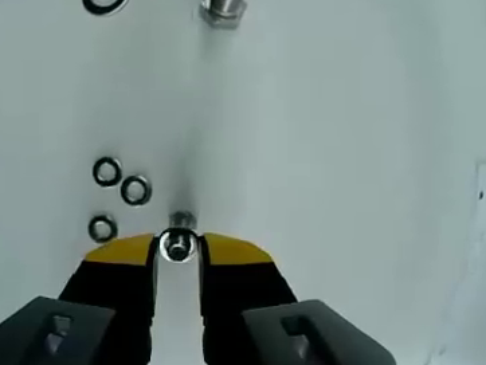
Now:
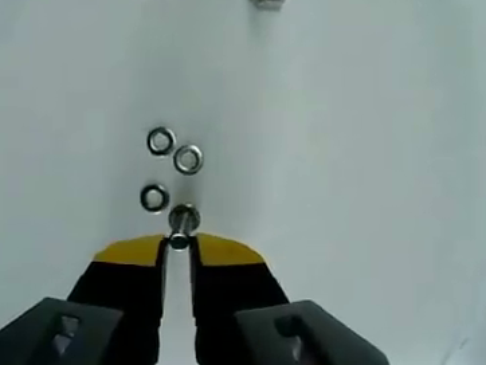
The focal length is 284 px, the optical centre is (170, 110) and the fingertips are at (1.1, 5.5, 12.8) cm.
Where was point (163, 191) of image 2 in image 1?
[111, 222]
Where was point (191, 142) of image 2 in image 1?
[138, 172]
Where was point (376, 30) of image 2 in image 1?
[343, 45]
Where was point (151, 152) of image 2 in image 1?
[97, 182]
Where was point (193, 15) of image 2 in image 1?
[143, 35]
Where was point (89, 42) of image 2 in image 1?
[36, 64]
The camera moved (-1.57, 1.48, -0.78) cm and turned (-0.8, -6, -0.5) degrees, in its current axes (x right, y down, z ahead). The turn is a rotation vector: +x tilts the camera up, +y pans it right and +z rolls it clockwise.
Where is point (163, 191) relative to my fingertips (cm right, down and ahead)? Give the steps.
In image 1: (111, 222)
Lens distortion: too large to triangulate
Estimated depth ≈ 18.0 cm
Right of the camera ≈ -0.4 cm
Down from the camera ≈ 5.3 cm
Offset = (right, down, depth) - fingertips = (-0.4, 5.3, 18.0) - (1.1, 5.5, 12.8) = (-1.5, -0.2, 5.2) cm
Would closing now pinch that exact spot? no
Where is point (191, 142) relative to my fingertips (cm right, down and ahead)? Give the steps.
In image 1: (138, 172)
Lens distortion: small
Without the rotation = (138, 172) rotated by (0.8, 6, 0.5) degrees = (167, 167)
Shift in y = 167 - 142 = 25 px
Pixels from centre = 167 - 110 = 57 px
Depth = (focal length * move down - pixels from centre * move ahead) / shift = (284 * 1.48 - 57 * (-0.78)) / 25 = (420.32 - (-44.46)) / 25 = 464.78 / 25 = 18.6 cm
Right of the camera = (x - centre x) * depth / focal length = (191 - 170) * 18.6 / 284 = 1.4 cm
Down from the camera = (y - centre y) * depth / focal length = (142 - 110) * 18.6 / 284 = 2.1 cm
Offset = (right, down, depth) - fingertips = (1.4, 2.1, 18.6) - (1.1, 5.5, 12.8) = (0.3, -3.4, 5.8) cm
Would closing now pinch that exact spot? no
